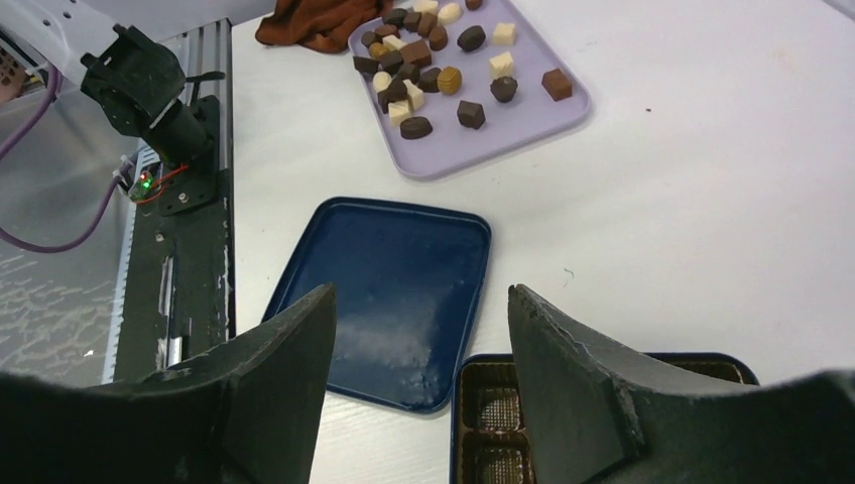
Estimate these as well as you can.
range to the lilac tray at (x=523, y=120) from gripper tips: 37.2 cm.
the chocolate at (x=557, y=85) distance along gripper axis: 34.9 cm.
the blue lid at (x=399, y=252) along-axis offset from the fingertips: 17.4 cm.
